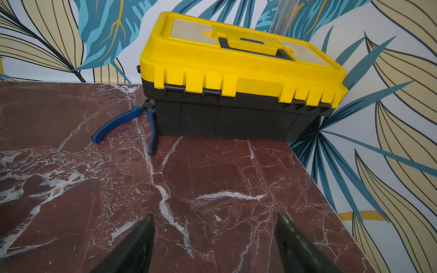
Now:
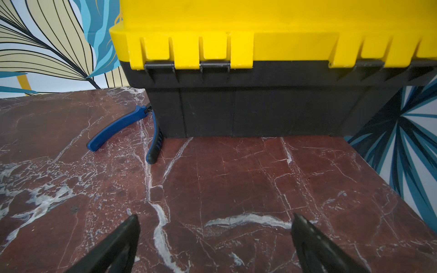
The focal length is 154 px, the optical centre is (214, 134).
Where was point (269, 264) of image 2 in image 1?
[237, 220]
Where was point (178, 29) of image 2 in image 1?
[190, 66]
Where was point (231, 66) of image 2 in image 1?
[222, 94]
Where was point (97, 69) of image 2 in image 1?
[86, 64]
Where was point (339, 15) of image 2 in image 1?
[284, 73]
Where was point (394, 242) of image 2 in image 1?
[305, 205]
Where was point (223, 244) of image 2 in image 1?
[209, 210]
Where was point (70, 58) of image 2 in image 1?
[58, 50]
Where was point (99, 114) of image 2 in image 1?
[94, 109]
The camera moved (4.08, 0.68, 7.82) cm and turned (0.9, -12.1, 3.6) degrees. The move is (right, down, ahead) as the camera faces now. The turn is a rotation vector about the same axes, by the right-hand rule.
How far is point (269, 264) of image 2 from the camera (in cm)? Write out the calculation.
Same point in image 1: (237, 220)
Lens distortion: small, but non-square pixels can throw off triangulation
Depth by eye ≈ 15.5 cm
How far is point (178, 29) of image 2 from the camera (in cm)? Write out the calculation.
Same point in image 1: (190, 66)
Lens distortion: small, but non-square pixels can throw off triangulation
Depth by eye ≈ 14.3 cm
